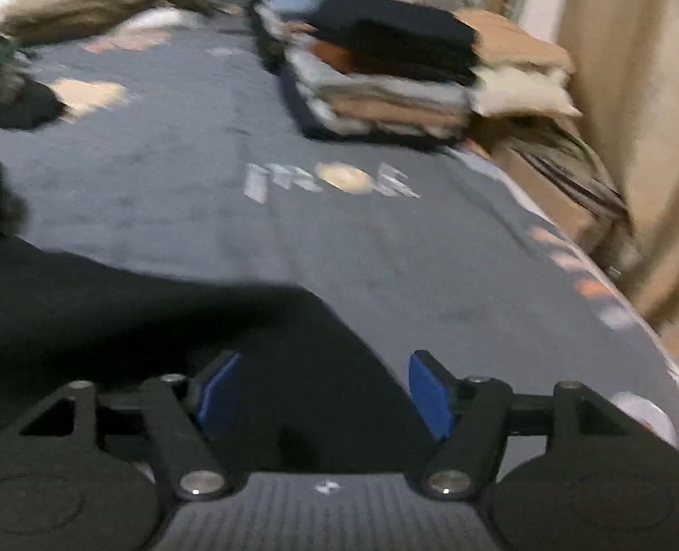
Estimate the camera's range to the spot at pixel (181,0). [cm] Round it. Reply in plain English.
Relative to the camera, the spot at pixel (181,0) sits at a depth of 109 centimeters.
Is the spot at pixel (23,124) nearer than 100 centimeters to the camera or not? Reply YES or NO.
YES
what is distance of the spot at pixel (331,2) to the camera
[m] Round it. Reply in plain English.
The spot at pixel (331,2) is at a depth of 0.54 meters.
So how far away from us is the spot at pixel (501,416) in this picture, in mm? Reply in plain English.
From the lens, the spot at pixel (501,416) is about 75 millimeters away.
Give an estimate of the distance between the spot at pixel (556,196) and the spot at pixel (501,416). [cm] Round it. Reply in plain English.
Measured in 3D, the distance from the spot at pixel (556,196) to the spot at pixel (501,416) is 102 centimeters.
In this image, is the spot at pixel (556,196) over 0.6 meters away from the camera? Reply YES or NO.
YES
